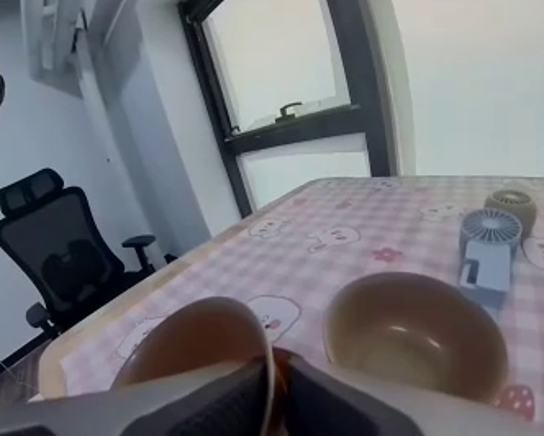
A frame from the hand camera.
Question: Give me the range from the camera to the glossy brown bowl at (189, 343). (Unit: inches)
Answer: about 5.1 in

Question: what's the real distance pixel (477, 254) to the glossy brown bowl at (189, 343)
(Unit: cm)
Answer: about 26.5 cm

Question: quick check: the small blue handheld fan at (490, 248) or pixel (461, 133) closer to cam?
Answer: the small blue handheld fan at (490, 248)

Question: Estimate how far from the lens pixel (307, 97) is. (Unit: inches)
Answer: about 41.2 in

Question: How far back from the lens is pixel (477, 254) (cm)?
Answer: about 20.0 cm

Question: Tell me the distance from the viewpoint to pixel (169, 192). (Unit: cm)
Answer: about 158.2 cm

